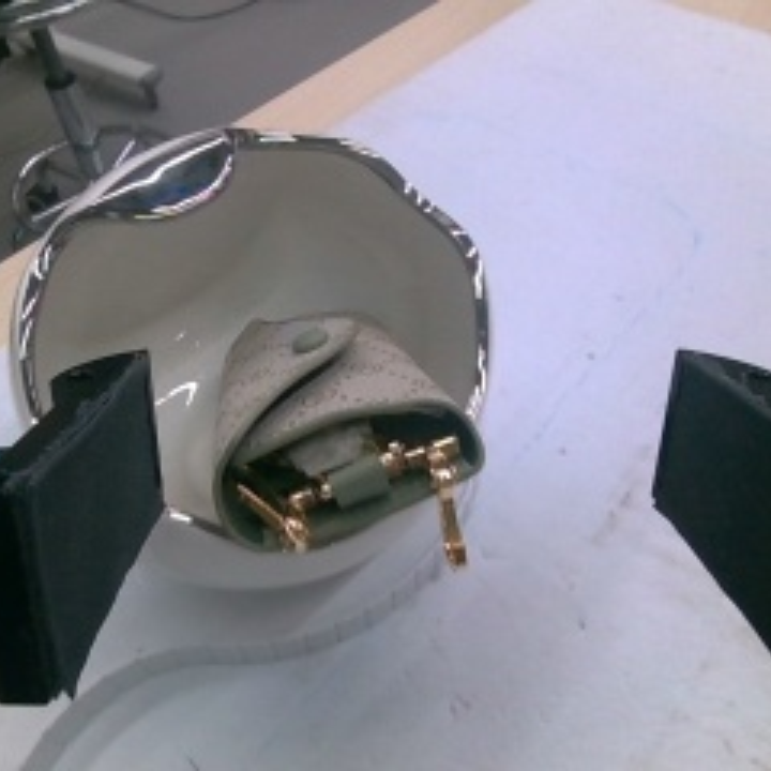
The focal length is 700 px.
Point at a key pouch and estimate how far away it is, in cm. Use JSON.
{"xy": [345, 438], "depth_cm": 15.9}
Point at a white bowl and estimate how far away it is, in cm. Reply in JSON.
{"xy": [245, 226], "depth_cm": 23.7}
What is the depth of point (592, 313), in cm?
30.4
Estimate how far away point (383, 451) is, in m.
0.159
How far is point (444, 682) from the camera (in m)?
0.214
